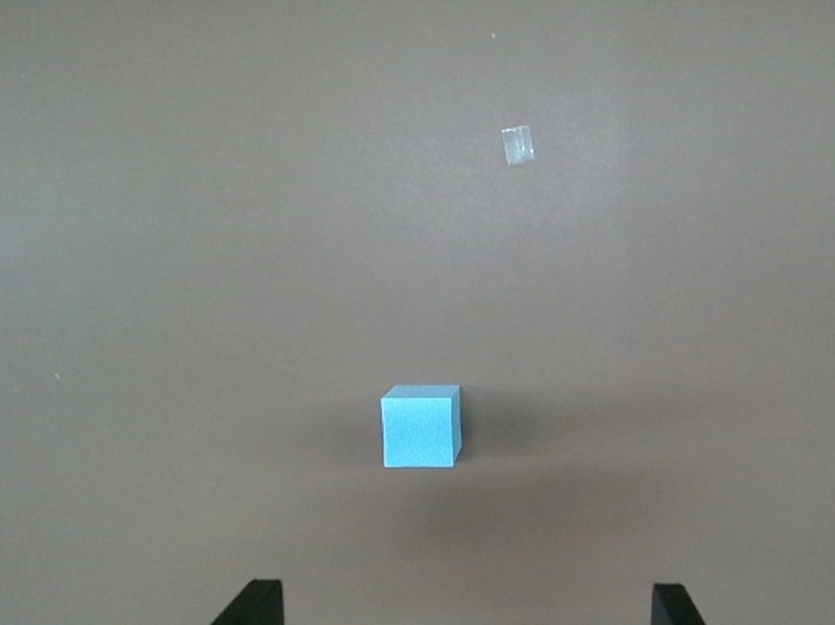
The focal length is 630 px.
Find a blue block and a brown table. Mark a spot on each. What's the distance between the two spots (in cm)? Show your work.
Blue block: pixel (421, 427), depth: about 53.4 cm
Brown table: pixel (827, 289), depth: about 55.6 cm
Difference across the image: about 38.0 cm
Depth difference = 55.6 - 53.4 = 2.2 cm
Straight-line distance = sqrt(difference across the image^2 + depth difference^2) = sqrt(38.0^2 + 2.2^2) = 38.1 cm
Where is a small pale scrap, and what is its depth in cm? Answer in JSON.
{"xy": [516, 147], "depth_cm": 53.9}
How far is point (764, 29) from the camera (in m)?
0.519
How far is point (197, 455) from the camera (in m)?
0.591
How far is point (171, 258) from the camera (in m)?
0.559
